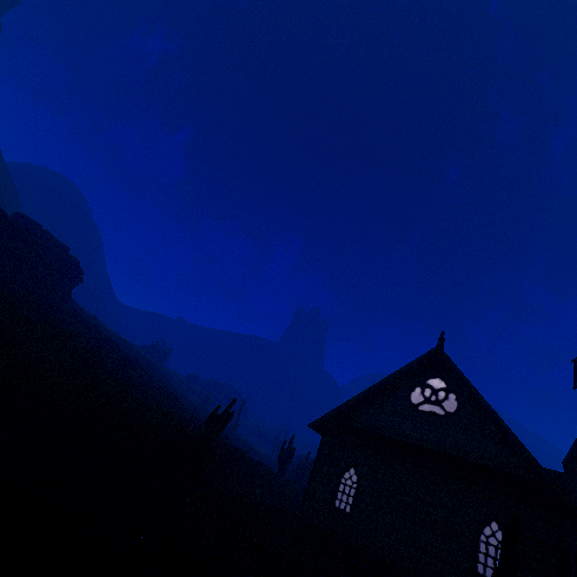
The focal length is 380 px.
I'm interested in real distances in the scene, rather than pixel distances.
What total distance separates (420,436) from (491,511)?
3677mm

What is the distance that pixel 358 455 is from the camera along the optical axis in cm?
1862

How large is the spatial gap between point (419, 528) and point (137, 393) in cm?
1973

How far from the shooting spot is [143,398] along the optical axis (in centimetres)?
2485

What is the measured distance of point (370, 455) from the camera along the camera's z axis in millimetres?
18336

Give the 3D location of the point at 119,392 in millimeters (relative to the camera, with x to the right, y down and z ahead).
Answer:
(-9131, 5576, 20172)

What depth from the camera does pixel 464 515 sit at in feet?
50.3

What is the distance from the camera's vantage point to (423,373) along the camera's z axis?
63.0 feet

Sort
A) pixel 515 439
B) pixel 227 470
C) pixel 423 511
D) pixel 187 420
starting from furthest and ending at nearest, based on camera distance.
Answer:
pixel 187 420 > pixel 227 470 > pixel 423 511 > pixel 515 439

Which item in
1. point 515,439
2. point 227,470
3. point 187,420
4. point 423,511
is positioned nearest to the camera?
point 515,439

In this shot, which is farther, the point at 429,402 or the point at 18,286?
the point at 18,286

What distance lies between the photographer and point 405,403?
742 inches

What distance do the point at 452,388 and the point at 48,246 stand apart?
39676 mm

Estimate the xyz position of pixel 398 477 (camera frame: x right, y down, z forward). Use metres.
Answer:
(4.87, 8.40, 17.22)

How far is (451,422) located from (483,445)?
1.50 metres

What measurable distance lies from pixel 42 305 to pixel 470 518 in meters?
32.4

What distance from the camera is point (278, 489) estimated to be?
87.3 ft

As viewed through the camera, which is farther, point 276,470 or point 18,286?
point 276,470

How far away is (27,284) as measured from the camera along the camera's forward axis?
97.7 feet

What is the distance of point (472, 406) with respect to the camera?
17.2 metres

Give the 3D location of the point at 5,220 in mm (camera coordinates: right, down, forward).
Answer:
(-24742, -5937, 31947)

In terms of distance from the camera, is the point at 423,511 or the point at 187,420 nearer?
the point at 423,511

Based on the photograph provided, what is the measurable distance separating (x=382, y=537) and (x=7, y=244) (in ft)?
112
